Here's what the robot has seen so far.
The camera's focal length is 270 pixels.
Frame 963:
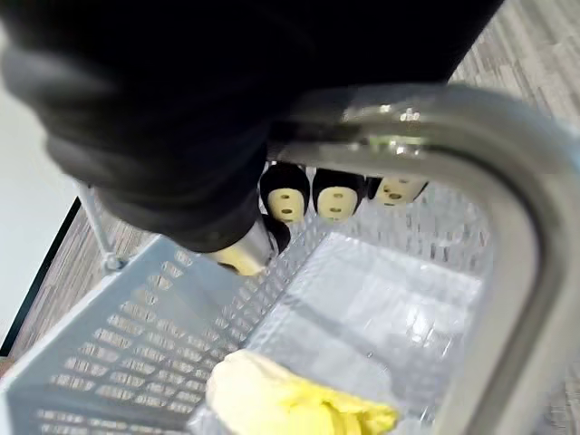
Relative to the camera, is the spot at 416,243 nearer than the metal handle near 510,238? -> no
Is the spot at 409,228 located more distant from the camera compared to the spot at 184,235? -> yes
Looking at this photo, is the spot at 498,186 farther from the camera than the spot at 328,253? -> no
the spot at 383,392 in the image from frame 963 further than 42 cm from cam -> no
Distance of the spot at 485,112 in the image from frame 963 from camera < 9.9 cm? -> yes
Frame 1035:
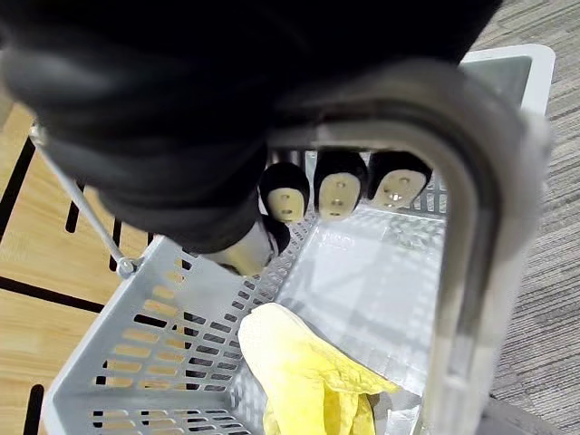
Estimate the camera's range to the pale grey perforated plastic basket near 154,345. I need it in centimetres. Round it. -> around 24 cm
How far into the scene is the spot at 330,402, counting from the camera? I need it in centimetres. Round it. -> around 26 cm
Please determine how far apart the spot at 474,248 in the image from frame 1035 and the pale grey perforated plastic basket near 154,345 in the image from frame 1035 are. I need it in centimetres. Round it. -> around 26 cm
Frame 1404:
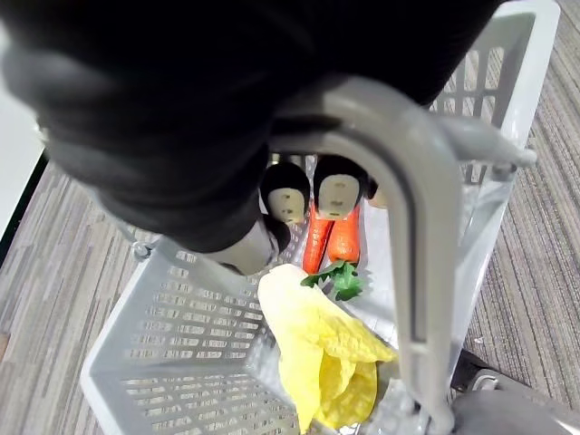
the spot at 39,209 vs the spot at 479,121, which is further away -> the spot at 39,209
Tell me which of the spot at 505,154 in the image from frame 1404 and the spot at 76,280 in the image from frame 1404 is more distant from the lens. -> the spot at 76,280 in the image from frame 1404
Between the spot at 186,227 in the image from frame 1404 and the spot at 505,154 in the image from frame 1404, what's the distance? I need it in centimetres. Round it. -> around 12 cm
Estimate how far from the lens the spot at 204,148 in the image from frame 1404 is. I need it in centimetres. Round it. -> around 5 cm
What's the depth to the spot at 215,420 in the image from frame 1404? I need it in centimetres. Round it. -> around 28 cm
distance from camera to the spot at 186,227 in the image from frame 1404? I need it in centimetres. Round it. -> around 7 cm
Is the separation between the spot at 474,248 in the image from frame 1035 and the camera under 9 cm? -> yes
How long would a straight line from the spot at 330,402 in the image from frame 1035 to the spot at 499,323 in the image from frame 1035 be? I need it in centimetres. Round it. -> around 24 cm
